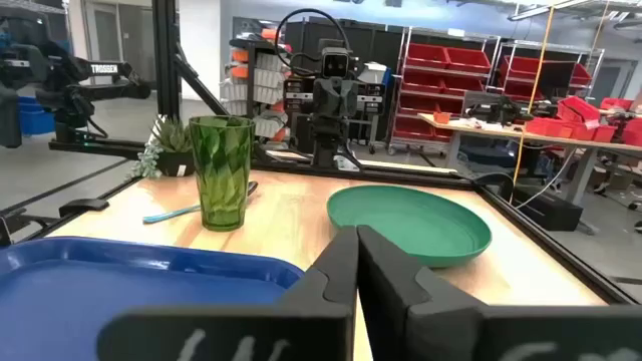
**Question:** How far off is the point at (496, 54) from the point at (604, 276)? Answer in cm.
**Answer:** 471.9

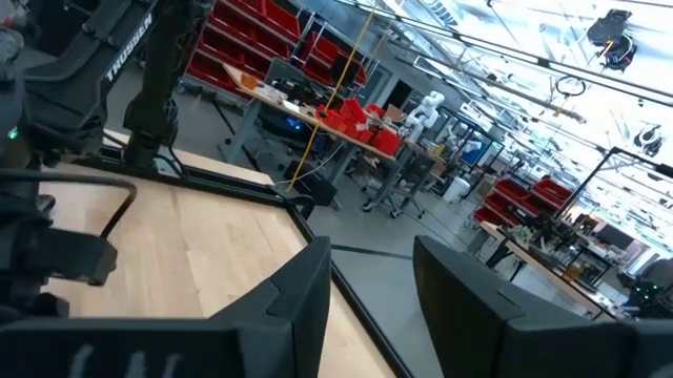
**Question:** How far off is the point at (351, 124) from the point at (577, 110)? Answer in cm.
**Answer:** 343.4

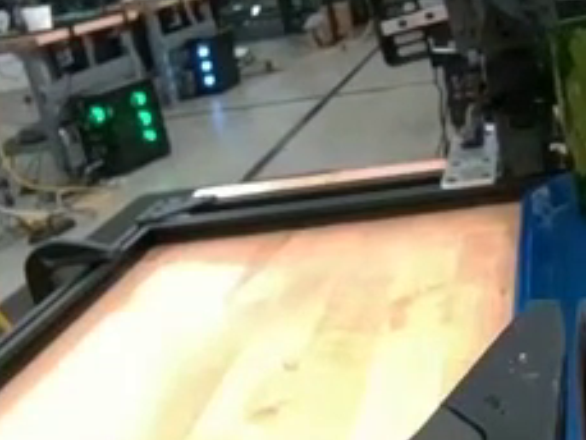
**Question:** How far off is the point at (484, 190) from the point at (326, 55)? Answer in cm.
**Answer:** 526.9

